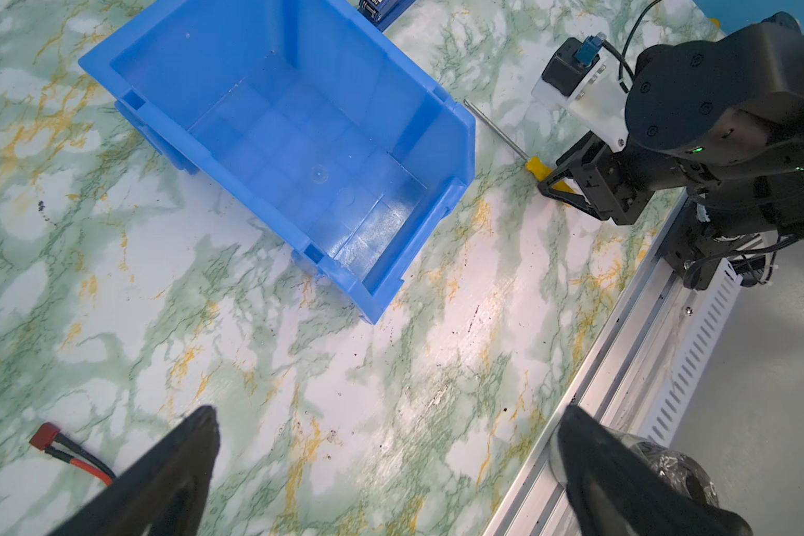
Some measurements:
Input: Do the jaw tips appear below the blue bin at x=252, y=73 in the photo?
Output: Yes
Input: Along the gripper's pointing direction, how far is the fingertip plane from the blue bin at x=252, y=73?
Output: 30.4 centimeters
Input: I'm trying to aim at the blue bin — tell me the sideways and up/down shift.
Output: 12.2 centimeters left / 5.9 centimeters up
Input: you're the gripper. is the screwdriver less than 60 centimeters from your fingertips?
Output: Yes
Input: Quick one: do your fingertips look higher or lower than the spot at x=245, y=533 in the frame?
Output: Higher
